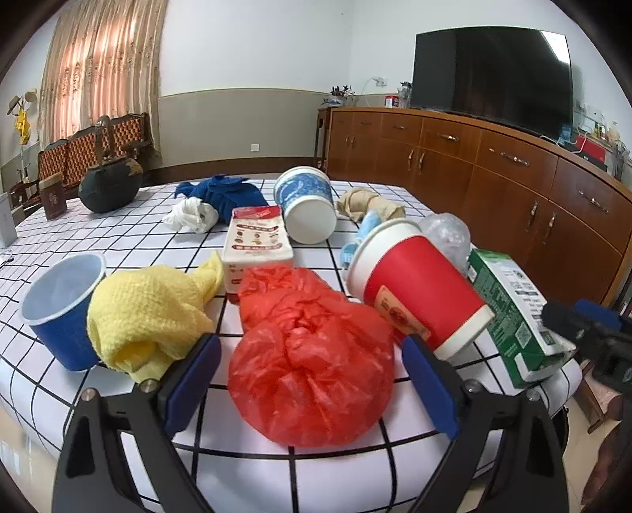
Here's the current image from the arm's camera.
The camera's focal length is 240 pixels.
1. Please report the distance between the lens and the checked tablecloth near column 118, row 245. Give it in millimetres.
238 millimetres
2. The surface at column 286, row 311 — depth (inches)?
4.1 inches
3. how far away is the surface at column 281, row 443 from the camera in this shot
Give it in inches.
3.2 inches
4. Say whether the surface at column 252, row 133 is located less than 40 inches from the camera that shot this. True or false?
False
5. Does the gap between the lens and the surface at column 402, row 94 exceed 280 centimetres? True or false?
False
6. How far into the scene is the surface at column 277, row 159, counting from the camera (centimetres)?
247.0 centimetres
